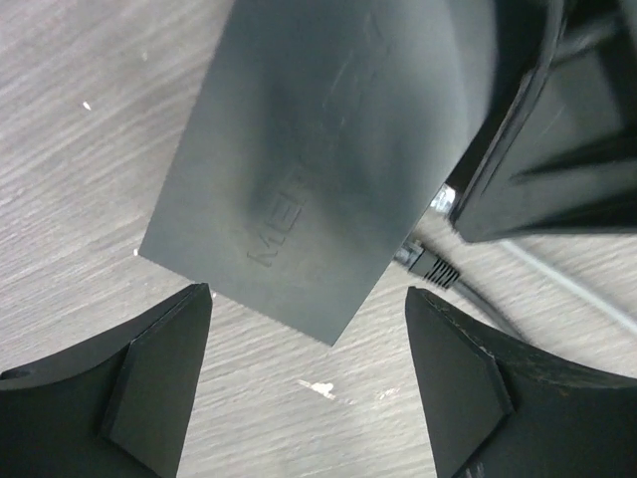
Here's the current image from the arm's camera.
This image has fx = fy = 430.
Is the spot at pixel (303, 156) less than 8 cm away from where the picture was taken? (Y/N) N
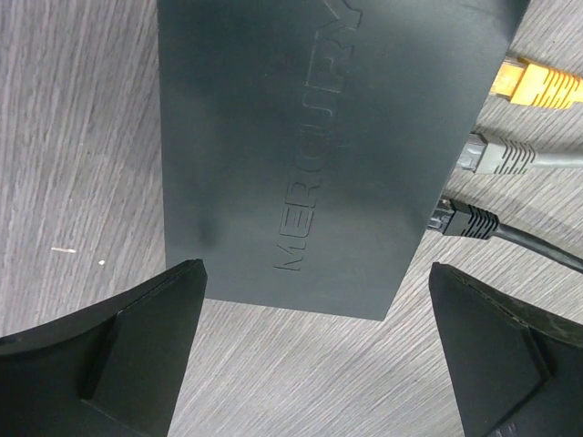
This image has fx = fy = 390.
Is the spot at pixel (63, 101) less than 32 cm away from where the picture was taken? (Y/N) Y
